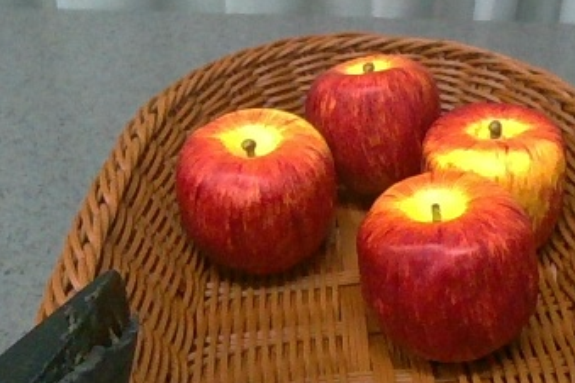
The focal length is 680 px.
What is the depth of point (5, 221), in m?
0.361
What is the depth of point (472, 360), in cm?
26.1
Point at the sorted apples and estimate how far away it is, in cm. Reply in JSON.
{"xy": [446, 261], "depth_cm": 23.9}
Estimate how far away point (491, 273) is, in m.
0.241
